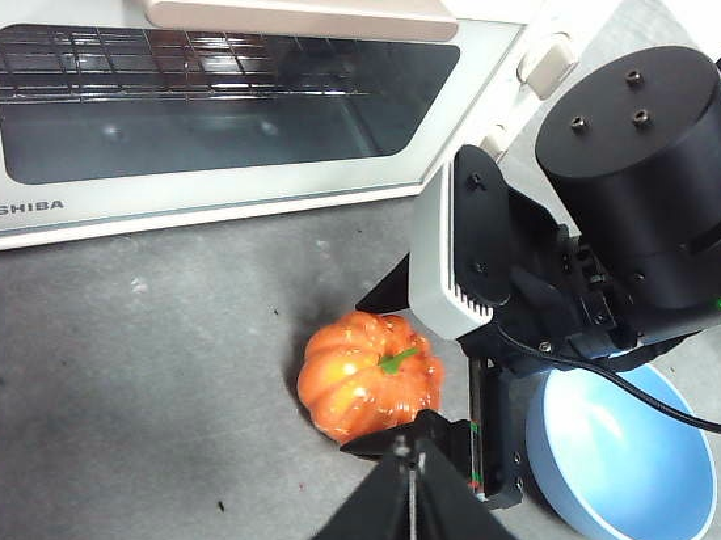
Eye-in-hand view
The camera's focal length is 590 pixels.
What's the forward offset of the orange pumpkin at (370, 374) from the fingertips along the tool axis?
approximately 190 millimeters
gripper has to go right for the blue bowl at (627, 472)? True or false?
true
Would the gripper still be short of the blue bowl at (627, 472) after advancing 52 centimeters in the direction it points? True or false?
false
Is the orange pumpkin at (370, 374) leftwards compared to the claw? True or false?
true
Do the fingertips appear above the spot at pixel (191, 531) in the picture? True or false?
true
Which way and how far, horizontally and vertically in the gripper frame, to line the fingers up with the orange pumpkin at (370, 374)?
25 millimeters to the left and 74 millimeters down
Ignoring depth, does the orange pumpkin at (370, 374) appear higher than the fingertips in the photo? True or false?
true
